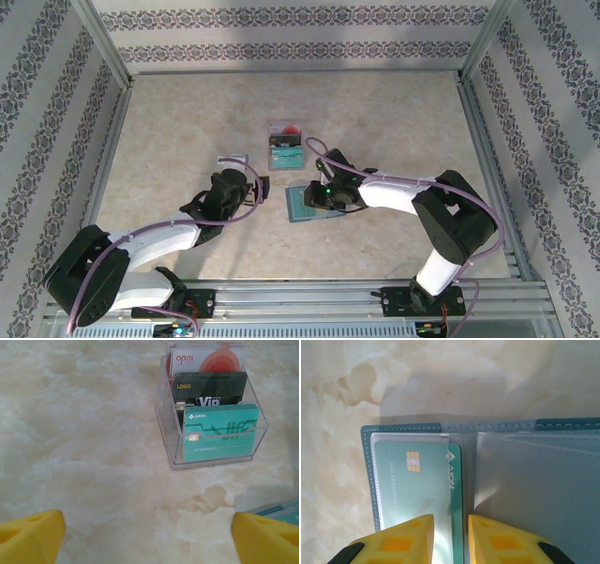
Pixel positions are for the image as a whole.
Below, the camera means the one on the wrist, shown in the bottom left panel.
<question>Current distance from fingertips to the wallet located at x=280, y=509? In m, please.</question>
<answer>0.176 metres.</answer>
